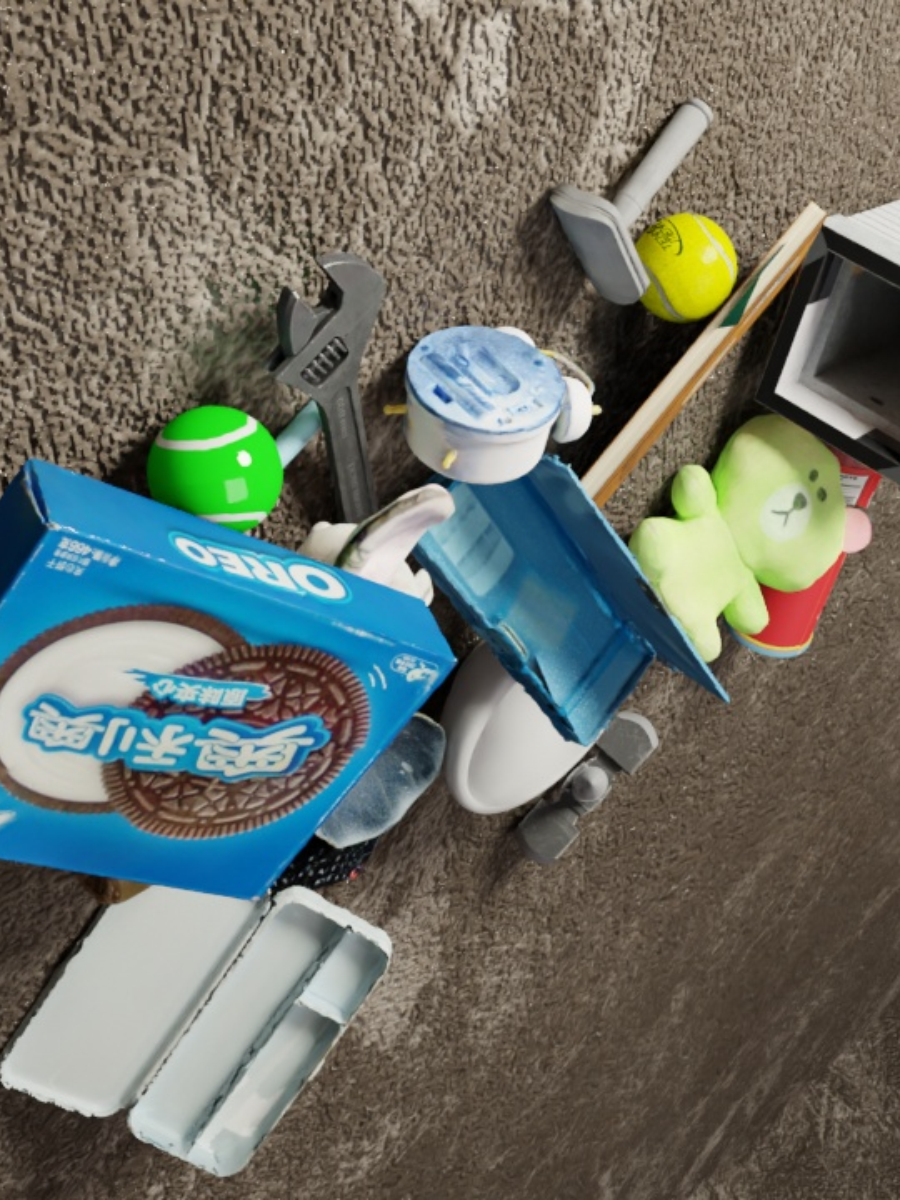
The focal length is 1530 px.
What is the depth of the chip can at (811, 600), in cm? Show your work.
Edges: (868, 466), (768, 657)
Physical size across the view: about 18.1 cm
Size in the image = sqrt((868 - 768)^2 + (657 - 466)^2) = 216 px
Depth = focal length * physical size / size in the image = 1530 * 18.1 / 216 = 128.2 cm
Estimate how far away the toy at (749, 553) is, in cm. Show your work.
Edges: (656, 592), (840, 464)
Physical size across the view: about 17.3 cm
Size in the image = sqrt((840 - 656)^2 + (592 - 464)^2) = 224 px
Depth = focal length * physical size / size in the image = 1530 * 17.3 / 224 = 118.2 cm
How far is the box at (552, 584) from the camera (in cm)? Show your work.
Edges: (438, 480), (727, 700)
Physical size across the view: about 22.8 cm
Size in the image = sqrt((727 - 438)^2 + (700 - 480)^2) = 363 px
Depth = focal length * physical size / size in the image = 1530 * 22.8 / 363 = 96.1 cm
